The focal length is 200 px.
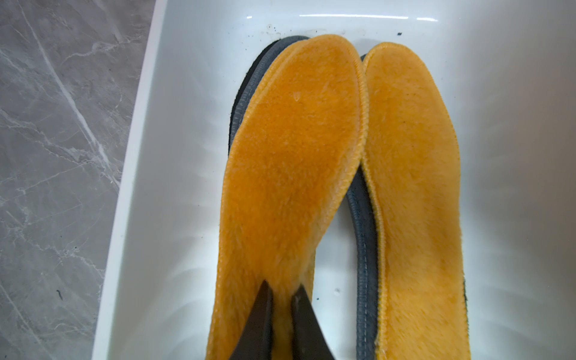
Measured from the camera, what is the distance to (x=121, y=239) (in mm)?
100

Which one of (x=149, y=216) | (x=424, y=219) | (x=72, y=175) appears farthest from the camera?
(x=72, y=175)

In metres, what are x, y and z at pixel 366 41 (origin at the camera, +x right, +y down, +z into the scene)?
(0.078, -0.116, 0.185)

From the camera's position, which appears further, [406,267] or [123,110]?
[123,110]

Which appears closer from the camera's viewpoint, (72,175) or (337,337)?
(337,337)

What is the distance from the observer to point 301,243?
0.088 m

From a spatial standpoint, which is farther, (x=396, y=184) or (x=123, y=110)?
(x=123, y=110)

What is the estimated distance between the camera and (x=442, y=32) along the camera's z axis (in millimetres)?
181

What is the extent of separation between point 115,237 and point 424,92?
8.76 inches

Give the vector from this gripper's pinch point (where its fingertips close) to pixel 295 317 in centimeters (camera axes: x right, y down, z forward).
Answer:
(0.4, -0.4, -2.4)

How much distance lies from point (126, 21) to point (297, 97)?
22.2 cm

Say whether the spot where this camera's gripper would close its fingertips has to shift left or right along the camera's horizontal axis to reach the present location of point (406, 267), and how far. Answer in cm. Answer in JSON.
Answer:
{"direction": "right", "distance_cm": 8.0}

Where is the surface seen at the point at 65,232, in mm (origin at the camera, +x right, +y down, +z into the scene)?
(-189, 46, 176)

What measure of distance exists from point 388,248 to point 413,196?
0.037 metres

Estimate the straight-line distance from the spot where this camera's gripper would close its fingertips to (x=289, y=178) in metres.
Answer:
0.050

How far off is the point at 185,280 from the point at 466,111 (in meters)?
0.254

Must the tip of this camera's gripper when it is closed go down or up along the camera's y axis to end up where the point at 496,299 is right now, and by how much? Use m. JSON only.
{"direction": "down", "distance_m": 0.031}

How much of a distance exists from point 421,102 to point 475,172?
69mm

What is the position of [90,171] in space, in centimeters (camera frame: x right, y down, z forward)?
(-17.5, -0.4, 18.4)

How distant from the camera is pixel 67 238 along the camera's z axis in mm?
175

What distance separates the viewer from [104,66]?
0.203 meters

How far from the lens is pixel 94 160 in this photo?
0.186 m

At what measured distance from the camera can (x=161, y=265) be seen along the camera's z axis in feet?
0.400

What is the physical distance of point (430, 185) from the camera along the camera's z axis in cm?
14.0

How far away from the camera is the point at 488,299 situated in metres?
0.145

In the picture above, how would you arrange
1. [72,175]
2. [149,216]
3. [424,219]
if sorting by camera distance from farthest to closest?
1. [72,175]
2. [424,219]
3. [149,216]

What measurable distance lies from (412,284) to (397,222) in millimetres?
36
